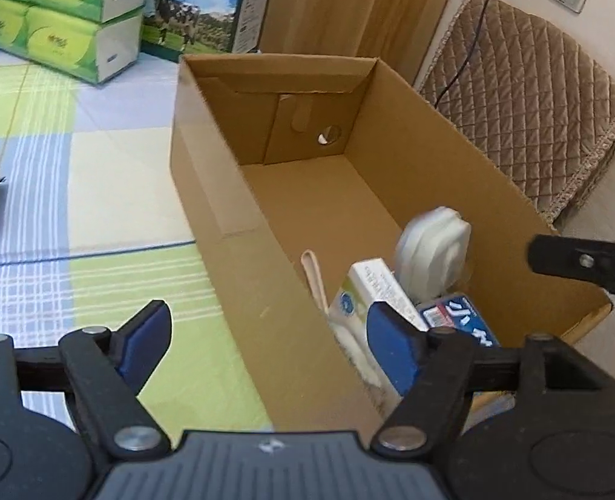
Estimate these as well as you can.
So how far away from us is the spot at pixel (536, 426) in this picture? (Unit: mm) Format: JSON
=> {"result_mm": 63}
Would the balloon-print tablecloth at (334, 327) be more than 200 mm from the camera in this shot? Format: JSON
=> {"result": null}
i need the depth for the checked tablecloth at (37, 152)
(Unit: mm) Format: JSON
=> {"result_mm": 392}
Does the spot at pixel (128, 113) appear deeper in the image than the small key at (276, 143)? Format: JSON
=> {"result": null}
